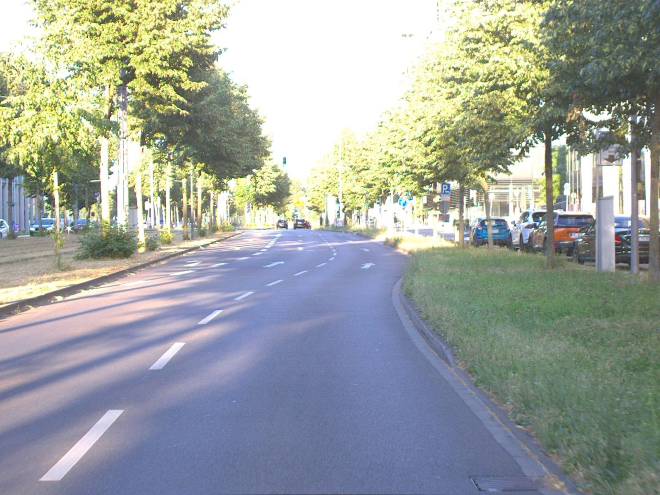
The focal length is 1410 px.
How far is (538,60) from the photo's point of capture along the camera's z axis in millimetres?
25603

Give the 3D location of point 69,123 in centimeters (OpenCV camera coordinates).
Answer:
(-607, -286, 3292)

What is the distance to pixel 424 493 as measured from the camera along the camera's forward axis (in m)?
8.12

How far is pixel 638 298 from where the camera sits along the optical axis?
21598 mm

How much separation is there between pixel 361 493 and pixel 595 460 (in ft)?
4.85

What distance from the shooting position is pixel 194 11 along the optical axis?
42243 mm

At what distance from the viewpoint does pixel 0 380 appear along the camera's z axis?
42.7 feet

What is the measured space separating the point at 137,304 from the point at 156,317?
122 inches

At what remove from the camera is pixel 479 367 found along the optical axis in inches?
554

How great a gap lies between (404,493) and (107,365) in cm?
699

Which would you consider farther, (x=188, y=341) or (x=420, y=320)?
(x=420, y=320)

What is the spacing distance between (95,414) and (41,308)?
1243cm

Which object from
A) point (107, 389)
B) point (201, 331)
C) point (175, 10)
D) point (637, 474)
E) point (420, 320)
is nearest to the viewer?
point (637, 474)

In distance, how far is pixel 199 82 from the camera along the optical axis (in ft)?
138

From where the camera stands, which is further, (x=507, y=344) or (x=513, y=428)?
(x=507, y=344)

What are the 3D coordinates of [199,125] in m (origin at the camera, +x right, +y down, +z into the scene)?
(-4.76, -4.44, 51.61)

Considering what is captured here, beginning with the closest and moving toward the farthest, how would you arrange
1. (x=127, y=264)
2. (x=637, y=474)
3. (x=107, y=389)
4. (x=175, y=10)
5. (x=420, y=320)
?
(x=637, y=474) → (x=107, y=389) → (x=420, y=320) → (x=127, y=264) → (x=175, y=10)

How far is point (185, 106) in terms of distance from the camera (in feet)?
141

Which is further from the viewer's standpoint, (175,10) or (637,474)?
(175,10)

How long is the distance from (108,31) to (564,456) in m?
34.2

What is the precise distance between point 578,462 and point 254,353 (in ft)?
25.0

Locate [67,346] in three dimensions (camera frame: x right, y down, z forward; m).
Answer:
(-3.07, 1.15, 16.53)

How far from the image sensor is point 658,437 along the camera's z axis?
9.09 metres
